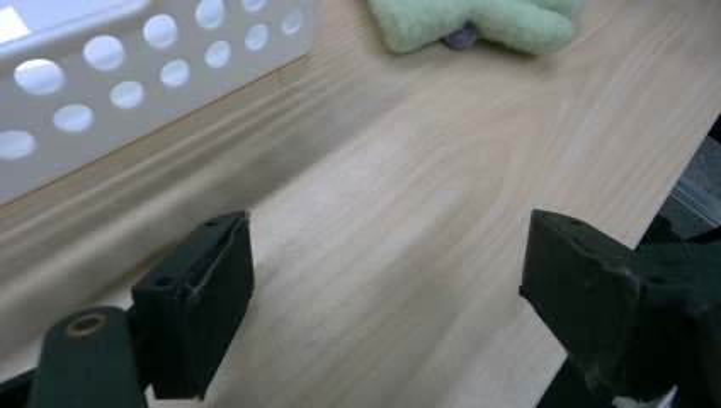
**Checking: how far is the surface at 194,362 from my camera right now? I need it in millimeters.**
About 63 mm.

**Depth to the white perforated basket seen at 128,77, please. I need it in millimeters.**
About 102 mm.

**How far back is the surface at 322,53 relative to the surface at 211,179, as seen by the camera? I need it in millimeters.**
About 35 mm.

